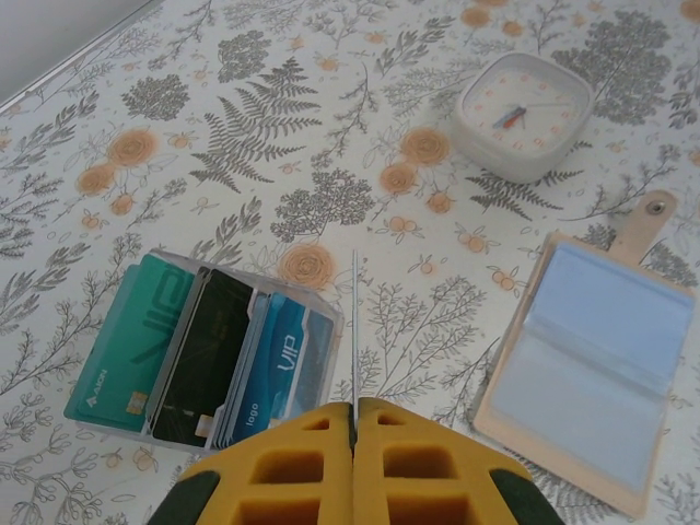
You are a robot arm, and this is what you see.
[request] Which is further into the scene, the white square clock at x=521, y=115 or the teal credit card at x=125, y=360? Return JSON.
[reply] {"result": "white square clock"}
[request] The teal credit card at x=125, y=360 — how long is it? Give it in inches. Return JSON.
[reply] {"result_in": 3.6}
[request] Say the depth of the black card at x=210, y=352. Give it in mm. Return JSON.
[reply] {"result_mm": 241}
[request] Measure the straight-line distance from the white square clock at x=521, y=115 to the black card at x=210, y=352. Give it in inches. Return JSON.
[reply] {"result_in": 11.2}
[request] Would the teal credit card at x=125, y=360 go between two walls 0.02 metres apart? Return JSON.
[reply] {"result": false}
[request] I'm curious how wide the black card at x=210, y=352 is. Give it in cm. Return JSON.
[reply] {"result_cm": 3.2}
